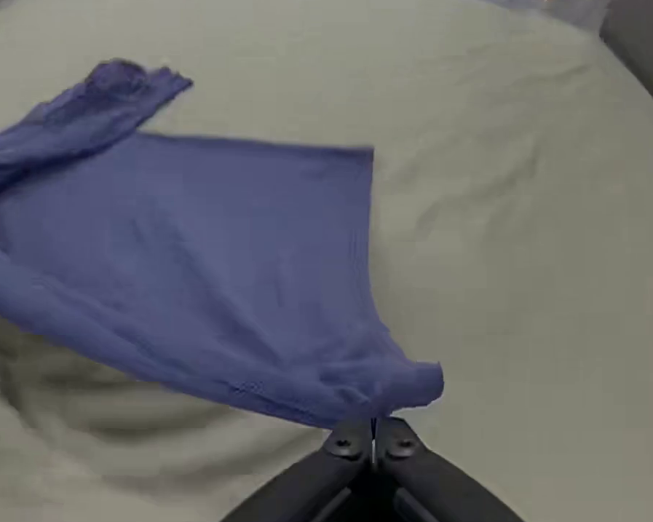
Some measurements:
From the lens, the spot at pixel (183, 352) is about 0.306 meters away.
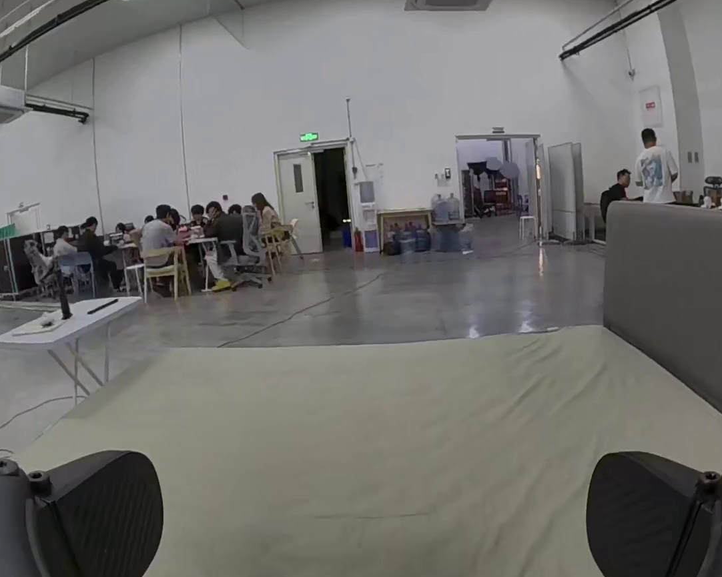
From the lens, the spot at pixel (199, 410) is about 1.051 meters away.
